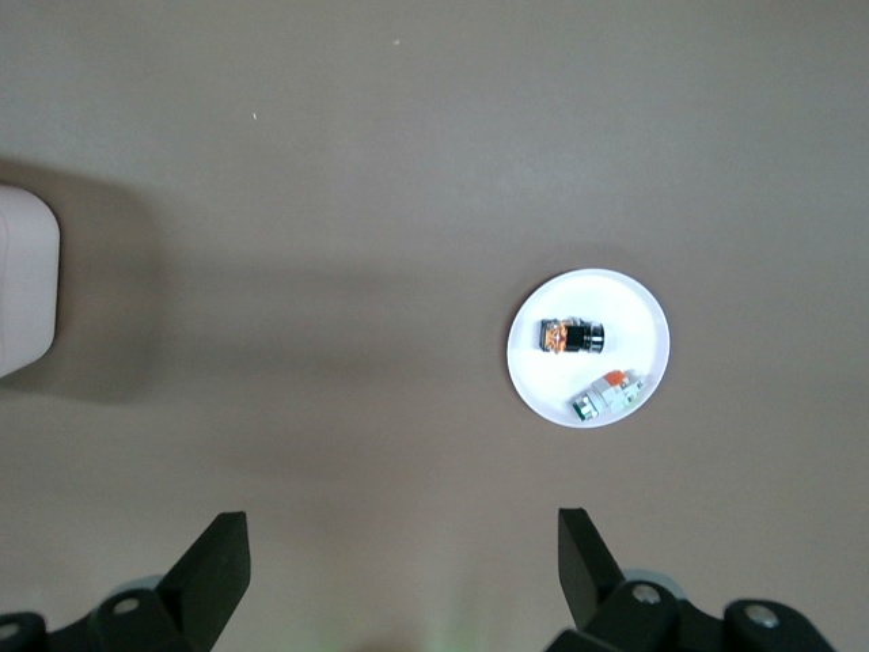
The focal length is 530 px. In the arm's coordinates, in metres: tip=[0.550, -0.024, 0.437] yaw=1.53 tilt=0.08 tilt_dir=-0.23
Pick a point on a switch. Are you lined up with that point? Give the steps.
Switch: pixel (570, 336)
Going straight down, the gripper lands at: (430, 304)
Gap right in the picture ≈ 0.155 m
Gap up in the picture ≈ -0.034 m
Picture right, in the arm's axes = (cos(yaw), sin(yaw)) = (cos(1.53), sin(1.53)) = (0.041, 0.999)
Picture up, in the arm's axes = (-sin(yaw), cos(yaw)) = (-0.999, 0.041)
Move = gap right × picture right + gap up × picture up = 0.155 × (0.041, 0.999) + (-0.034) × (-0.999, 0.041) = (0.040, 0.153) m
New position = tip + move = (0.550, -0.024) + (0.040, 0.153) = (0.590, 0.129) m
Distance to move = √(0.040² + 0.153²) = 0.158 m
Lined up (within 0.02 m)? 0.158 ≥ 0.02, so no
